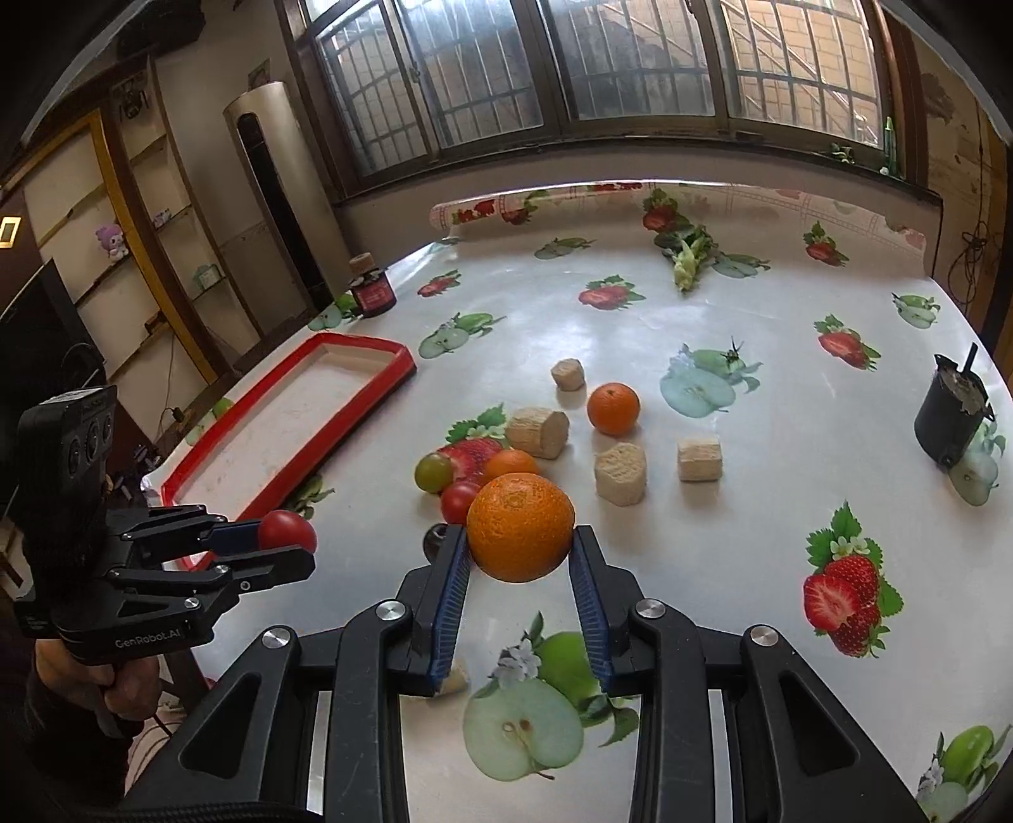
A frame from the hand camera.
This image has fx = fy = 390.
(1) Which direction, left or right from the camera's perspective, does the small orange fruit @ [613, 404] travel if someone pushes it directly toward the small red tomato @ [279, 530]?
[A] right
[B] left
Solution: [B]
(2) A gripper starting at the camera moves straight at a fixed speed. Which of the small red tomato @ [279, 530] or the small orange fruit @ [613, 404] takes more time to reach?
[A] the small orange fruit
[B] the small red tomato
Solution: [A]
(3) Sliding the small red tomato @ [279, 530] straight sideways out of the frame, which way is the longer trip, right or left?
[A] left
[B] right
Solution: [B]
(4) Would the small red tomato @ [279, 530] need a longer hook than the small orange fruit @ [613, 404] to pull it in to the camera?
[A] no
[B] yes
Solution: [A]
